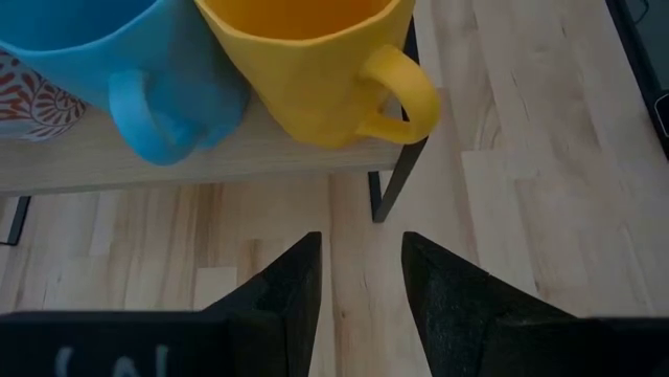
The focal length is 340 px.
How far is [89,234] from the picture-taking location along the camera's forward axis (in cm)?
35.7

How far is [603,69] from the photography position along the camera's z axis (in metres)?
0.37

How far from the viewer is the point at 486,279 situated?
7.3 centimetres

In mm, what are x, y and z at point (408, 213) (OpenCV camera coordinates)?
(71, 20, 340)

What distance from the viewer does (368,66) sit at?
0.12 meters

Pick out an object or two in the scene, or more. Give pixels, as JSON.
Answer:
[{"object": "shelf", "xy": [188, 167]}]

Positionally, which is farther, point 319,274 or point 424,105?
point 424,105

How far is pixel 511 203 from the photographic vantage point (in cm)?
33.5

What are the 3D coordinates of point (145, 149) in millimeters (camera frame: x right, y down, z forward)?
(-76, -17, 134)

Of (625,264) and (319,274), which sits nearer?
(319,274)

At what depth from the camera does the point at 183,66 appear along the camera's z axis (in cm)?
14.7

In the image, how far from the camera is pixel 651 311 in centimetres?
29.5

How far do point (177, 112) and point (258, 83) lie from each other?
0.169ft

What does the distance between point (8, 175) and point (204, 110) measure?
0.15 metres

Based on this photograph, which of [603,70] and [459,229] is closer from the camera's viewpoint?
[459,229]

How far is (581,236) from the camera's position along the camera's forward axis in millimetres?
319

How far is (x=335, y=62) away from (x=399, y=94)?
2.6 cm

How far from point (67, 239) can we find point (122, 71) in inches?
12.66
